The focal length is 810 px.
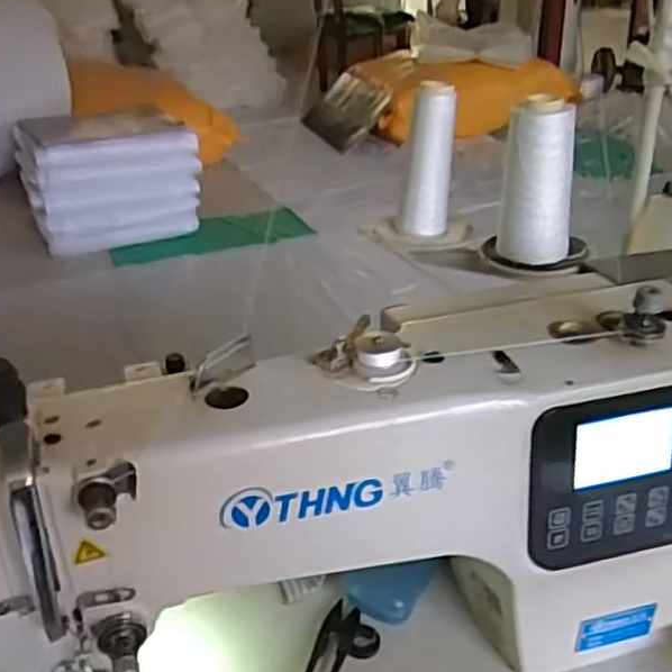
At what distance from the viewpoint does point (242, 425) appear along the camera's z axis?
1.299ft

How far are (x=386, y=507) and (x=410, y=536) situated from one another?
24mm

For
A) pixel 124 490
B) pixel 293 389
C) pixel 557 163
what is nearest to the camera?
pixel 124 490

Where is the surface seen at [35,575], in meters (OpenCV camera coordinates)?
(-0.137, 0.110, 0.371)

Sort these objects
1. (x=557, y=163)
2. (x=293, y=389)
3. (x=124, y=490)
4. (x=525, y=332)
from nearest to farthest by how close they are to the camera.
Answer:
(x=124, y=490) < (x=293, y=389) < (x=525, y=332) < (x=557, y=163)

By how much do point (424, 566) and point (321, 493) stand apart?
215 mm

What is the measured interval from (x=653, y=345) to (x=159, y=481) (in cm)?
28.1

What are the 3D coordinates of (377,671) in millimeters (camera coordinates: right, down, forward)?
(27, 220, 530)

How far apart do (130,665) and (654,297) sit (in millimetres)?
330

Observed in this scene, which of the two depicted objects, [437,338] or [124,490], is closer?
[124,490]

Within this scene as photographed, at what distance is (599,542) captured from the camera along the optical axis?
18.06 inches

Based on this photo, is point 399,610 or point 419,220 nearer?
point 399,610

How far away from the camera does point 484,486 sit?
16.95 inches

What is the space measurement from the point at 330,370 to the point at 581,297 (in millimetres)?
185

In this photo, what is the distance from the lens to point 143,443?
0.380 m

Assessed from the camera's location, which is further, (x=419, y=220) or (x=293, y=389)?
(x=419, y=220)

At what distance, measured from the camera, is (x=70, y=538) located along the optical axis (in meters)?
0.381

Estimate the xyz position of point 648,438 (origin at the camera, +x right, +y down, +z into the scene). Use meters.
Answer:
(0.173, 0.057, 0.444)

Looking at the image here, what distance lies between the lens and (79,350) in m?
2.849

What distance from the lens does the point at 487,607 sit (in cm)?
53.6

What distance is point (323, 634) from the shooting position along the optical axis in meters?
0.557

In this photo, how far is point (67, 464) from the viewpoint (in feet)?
1.216

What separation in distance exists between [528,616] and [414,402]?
6.78 inches
